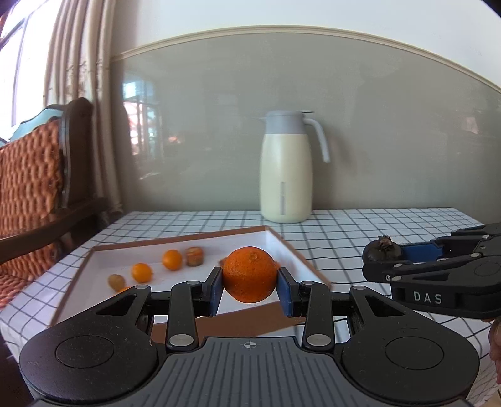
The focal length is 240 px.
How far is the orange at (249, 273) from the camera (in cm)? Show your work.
True span ~ 3.5 cm
Endpoints: (229, 294), (269, 254)
Apparent span = sqrt((269 - 229)**2 + (294 - 254)**2) = 57 px
Distance = focal length * true span / apparent span = 240 * 3.5 / 57 = 14.7 cm
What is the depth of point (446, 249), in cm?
15.4
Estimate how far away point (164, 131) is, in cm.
67.2
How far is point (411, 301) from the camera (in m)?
0.114
